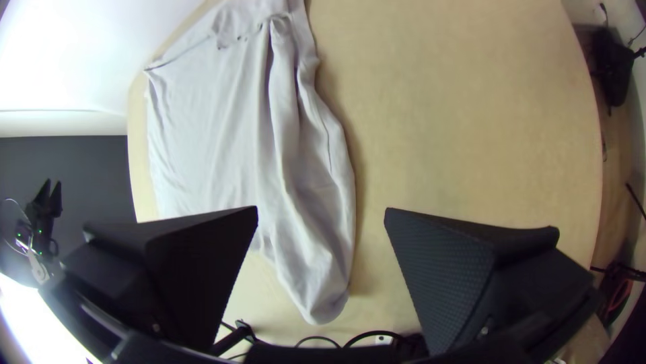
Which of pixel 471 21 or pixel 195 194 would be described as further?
pixel 195 194

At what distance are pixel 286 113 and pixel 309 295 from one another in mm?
226

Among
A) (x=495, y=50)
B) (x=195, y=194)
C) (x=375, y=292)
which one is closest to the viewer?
(x=495, y=50)

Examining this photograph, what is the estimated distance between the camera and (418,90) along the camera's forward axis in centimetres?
22.1

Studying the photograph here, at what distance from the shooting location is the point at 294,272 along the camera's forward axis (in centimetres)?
26.6

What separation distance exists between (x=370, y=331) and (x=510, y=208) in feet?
0.795

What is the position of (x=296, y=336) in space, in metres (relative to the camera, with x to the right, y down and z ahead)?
(-0.044, 0.318, 0.310)

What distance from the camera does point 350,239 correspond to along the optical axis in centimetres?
25.9

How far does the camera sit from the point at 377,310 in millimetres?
246

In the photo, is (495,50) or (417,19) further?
(417,19)

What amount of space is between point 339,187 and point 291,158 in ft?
0.217

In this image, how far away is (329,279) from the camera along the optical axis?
245 millimetres

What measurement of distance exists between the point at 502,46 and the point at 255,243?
0.426 meters

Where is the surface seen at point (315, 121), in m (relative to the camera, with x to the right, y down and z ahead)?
(-0.008, -0.039, 0.277)

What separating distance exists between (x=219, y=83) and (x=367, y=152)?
0.281 metres

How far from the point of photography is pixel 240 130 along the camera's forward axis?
340 millimetres

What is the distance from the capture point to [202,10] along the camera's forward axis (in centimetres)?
40.5

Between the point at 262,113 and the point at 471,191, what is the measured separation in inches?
11.04

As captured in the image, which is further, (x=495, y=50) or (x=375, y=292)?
(x=375, y=292)

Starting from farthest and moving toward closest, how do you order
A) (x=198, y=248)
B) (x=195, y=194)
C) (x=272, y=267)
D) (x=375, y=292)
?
(x=195, y=194)
(x=272, y=267)
(x=375, y=292)
(x=198, y=248)

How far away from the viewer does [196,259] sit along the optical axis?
0.198ft

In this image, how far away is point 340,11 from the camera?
25.6 cm

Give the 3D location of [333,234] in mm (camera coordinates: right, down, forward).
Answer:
(14, 96, 265)
